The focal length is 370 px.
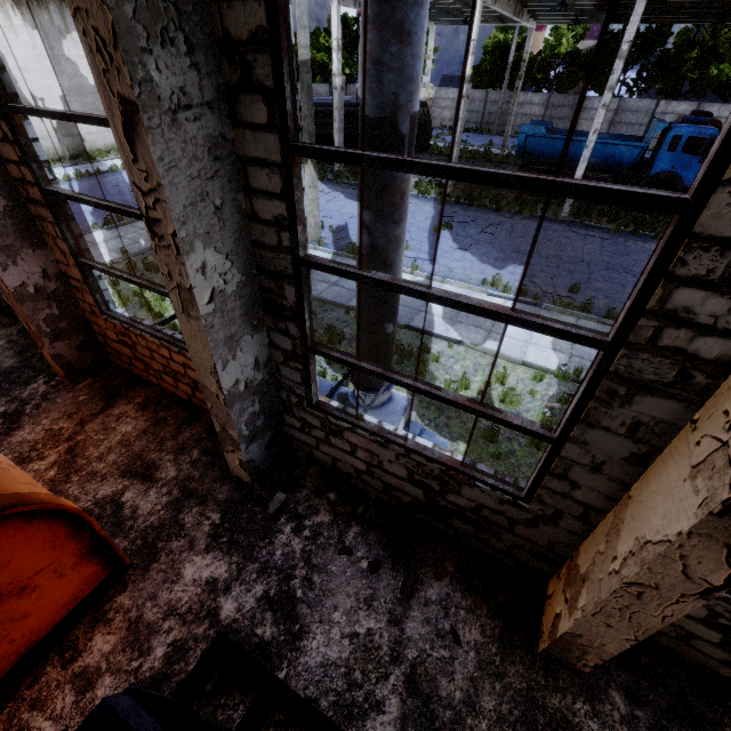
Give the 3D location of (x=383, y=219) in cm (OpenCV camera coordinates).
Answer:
(19, -159, 400)

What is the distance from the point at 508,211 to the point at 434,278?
8.95 meters

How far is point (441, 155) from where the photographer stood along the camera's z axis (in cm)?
2875

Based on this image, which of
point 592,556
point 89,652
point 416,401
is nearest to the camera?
point 592,556

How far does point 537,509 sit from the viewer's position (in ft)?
12.7

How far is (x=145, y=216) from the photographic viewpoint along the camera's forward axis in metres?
3.07

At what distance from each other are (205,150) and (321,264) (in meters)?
1.29

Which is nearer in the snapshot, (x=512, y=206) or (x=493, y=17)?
(x=512, y=206)

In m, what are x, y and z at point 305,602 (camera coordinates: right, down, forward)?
(-0.70, 2.77, 4.28)

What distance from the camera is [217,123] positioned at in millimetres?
2996

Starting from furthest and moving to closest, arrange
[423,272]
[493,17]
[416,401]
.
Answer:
[493,17] > [423,272] > [416,401]

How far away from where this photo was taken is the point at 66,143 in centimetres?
2338

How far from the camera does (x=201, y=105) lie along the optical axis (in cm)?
283

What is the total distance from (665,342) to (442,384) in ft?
18.6

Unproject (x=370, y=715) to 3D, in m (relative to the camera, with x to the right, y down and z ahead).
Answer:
(0.05, 3.44, 3.59)

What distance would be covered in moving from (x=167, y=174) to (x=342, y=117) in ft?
71.9

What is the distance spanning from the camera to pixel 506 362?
872cm

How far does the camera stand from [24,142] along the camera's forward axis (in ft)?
16.0

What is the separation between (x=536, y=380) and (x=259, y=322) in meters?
6.46

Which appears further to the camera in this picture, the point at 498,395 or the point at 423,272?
the point at 423,272

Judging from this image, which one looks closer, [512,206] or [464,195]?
[512,206]

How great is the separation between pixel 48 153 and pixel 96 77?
96.0 ft

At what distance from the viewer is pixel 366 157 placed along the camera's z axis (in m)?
2.73
